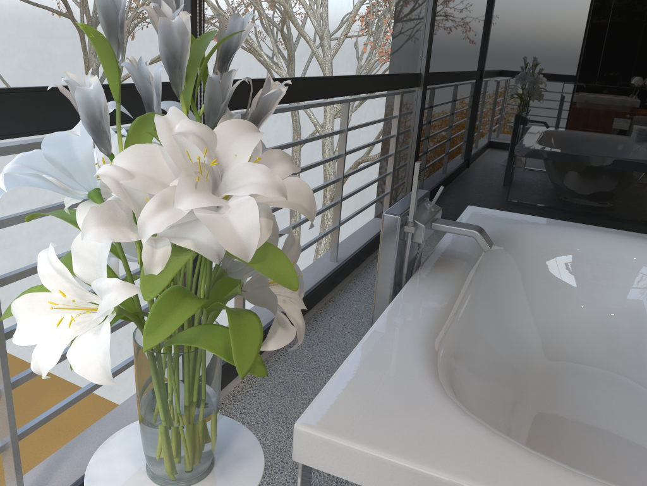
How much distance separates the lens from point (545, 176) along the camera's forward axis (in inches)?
146

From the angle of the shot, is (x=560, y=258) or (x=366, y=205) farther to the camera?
(x=366, y=205)

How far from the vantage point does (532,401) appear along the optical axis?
2034mm

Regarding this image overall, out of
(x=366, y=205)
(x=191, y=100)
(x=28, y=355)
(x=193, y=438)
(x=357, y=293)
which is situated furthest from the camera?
(x=366, y=205)

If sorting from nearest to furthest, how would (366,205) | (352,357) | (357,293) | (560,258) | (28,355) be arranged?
(352,357), (28,355), (560,258), (357,293), (366,205)

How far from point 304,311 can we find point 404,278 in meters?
0.87

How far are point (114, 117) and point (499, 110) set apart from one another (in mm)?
2981

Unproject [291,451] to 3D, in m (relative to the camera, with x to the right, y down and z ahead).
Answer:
(-0.10, 0.67, 1.74)

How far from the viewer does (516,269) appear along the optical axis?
2412 millimetres

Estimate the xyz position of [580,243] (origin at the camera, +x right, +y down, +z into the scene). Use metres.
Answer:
(1.13, 0.03, 2.46)

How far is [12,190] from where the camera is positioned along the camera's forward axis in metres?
2.22

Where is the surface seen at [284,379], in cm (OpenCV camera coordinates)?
(-15, 54, 212)

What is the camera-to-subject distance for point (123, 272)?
2.37 m

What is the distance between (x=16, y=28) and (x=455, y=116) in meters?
2.66

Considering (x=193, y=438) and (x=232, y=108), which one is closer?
(x=193, y=438)

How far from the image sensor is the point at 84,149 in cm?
77

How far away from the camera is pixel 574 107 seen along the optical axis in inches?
139

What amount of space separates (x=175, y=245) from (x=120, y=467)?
40cm

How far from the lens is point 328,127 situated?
11.4 metres

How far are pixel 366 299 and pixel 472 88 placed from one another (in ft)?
5.81

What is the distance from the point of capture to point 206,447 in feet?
3.08

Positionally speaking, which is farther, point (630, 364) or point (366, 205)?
point (366, 205)

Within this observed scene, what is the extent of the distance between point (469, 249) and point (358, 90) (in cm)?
104
